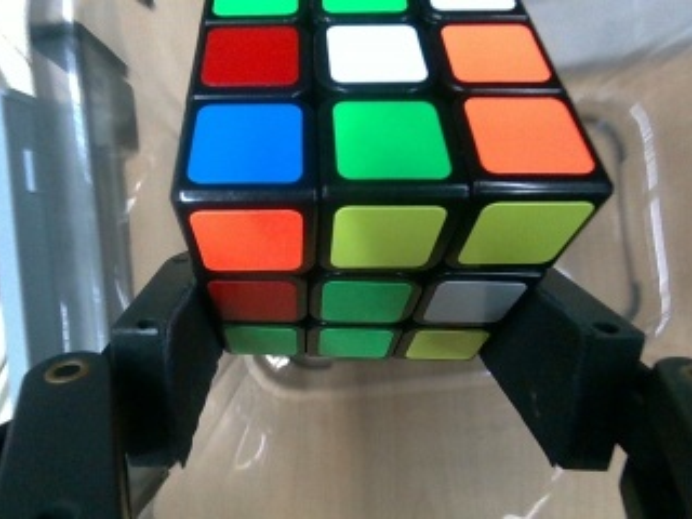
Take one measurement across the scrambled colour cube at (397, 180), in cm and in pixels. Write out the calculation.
Real span: about 5.8 cm
Edges: (174, 180), (608, 180)
Span in the image = 608 - 174 = 434 px
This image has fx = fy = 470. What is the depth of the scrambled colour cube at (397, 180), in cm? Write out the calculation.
Distance from the camera = focal length * real span / span in the image = 470 * 5.8 / 434 = 6.3 cm
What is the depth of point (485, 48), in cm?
7.4
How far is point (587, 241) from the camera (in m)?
0.219
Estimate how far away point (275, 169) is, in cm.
6.4
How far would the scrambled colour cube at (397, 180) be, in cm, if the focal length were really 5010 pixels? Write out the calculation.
Distance from the camera = focal length * real span / span in the image = 5010 * 5.8 / 434 = 67.0 cm
